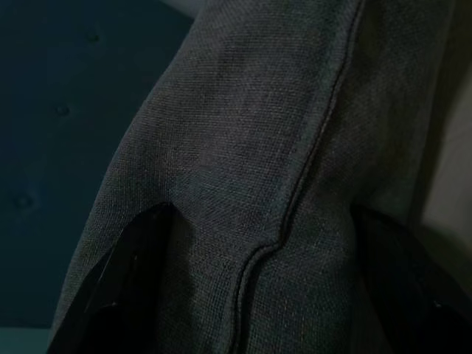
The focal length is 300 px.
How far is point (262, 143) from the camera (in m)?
0.090
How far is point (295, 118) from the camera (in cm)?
8.7
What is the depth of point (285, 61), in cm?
9.0
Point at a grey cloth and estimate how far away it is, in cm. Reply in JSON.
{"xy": [285, 114], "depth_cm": 8.8}
